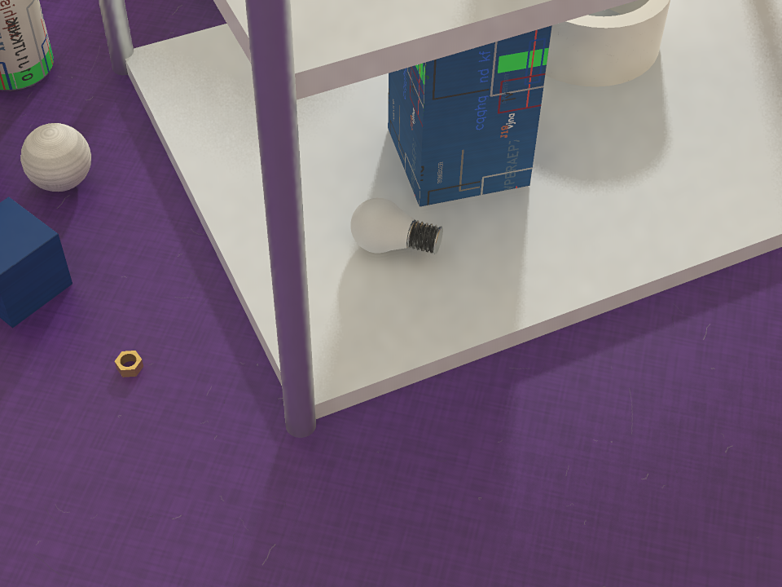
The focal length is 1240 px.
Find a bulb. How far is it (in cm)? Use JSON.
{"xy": [392, 228], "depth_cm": 69.9}
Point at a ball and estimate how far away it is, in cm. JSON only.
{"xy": [55, 157], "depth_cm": 73.7}
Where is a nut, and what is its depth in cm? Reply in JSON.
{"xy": [128, 358], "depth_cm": 68.2}
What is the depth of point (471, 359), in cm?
68.6
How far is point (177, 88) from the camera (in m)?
0.810
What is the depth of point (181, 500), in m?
0.629
